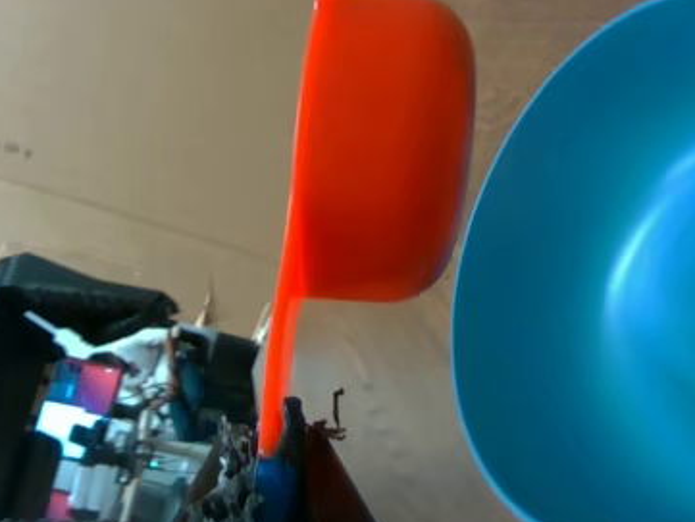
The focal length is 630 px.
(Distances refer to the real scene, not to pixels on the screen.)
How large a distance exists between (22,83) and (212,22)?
0.298 metres

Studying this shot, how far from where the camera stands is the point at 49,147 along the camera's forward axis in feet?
2.980

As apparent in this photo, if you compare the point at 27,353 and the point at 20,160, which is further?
the point at 20,160

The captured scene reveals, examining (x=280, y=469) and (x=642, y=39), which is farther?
(x=642, y=39)

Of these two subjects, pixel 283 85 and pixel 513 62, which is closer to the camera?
pixel 513 62

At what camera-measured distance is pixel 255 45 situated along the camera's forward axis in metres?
0.904

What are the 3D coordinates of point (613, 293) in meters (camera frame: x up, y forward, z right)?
(-0.013, 0.275, 0.111)

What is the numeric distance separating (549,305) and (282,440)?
0.729 feet

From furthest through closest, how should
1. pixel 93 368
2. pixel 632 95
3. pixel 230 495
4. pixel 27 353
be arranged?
pixel 93 368
pixel 27 353
pixel 632 95
pixel 230 495

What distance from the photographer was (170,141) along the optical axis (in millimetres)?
933

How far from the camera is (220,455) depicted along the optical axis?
78mm

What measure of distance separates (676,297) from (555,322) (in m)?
0.048

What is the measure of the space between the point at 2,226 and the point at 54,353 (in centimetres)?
76.1

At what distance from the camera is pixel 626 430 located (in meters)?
0.245

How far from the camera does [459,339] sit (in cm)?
27.0

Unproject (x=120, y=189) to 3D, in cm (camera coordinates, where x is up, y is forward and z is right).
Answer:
(11.1, 94.6, -35.6)

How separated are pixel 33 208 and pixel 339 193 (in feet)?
3.199

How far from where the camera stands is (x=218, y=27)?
88.9 cm

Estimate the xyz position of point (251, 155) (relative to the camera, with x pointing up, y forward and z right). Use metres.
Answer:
(0.165, 0.961, -0.151)

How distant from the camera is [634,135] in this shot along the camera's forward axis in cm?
25.3

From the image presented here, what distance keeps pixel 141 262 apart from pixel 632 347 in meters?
0.856

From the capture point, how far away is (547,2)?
1.516 feet

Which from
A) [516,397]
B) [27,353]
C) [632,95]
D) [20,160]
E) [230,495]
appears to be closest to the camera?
[230,495]
